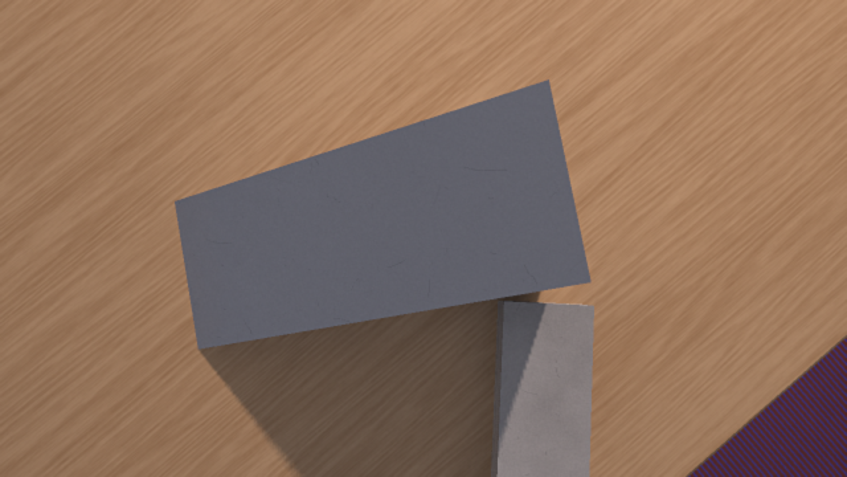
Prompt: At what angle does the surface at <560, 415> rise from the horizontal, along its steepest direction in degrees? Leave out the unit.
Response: 0

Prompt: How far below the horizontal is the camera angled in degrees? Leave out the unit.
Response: 86

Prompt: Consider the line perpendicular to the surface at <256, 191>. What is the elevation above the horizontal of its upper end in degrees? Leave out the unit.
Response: 63

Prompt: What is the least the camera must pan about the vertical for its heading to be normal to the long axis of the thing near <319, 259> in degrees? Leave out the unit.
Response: 11

